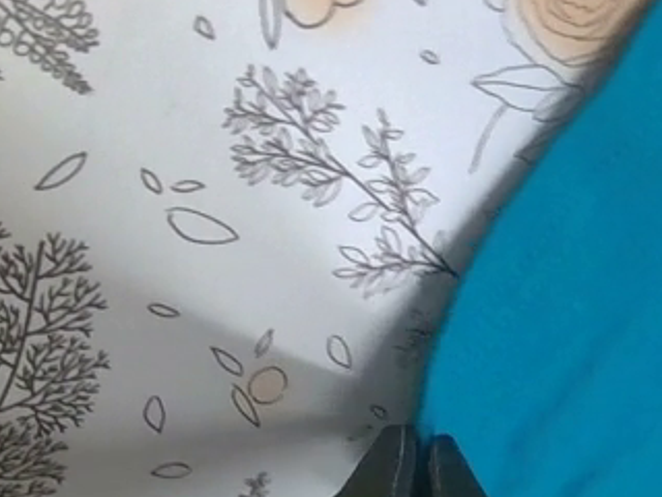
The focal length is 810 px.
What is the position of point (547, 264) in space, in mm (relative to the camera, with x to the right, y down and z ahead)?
(43, 3, 158)

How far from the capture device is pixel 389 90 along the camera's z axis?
0.129m

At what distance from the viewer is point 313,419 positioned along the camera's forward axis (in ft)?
0.482

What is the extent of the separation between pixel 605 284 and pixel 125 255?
0.100 meters

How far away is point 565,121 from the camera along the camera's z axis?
0.486ft

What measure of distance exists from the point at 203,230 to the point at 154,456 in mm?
40

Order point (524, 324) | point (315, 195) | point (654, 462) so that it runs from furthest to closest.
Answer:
point (654, 462) → point (524, 324) → point (315, 195)

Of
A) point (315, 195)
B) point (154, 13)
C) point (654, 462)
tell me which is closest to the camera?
point (154, 13)

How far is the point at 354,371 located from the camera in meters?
0.147

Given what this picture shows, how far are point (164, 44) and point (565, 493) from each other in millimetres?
141

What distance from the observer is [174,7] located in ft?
0.363

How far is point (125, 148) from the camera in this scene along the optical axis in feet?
0.375

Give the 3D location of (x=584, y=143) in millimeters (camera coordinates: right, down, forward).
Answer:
(47, -19, 151)

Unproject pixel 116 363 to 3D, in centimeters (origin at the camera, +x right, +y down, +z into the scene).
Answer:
(-3.2, 1.8, 12.5)

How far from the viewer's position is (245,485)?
145 millimetres

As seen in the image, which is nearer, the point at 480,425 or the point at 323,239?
the point at 323,239

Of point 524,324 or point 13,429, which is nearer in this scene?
point 13,429

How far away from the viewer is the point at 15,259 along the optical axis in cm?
11.3

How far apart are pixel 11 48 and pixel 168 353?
48 mm

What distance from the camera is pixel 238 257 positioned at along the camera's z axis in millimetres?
128

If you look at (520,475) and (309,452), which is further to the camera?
(520,475)

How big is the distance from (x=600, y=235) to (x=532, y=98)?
0.117ft

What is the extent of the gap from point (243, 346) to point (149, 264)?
0.022 meters
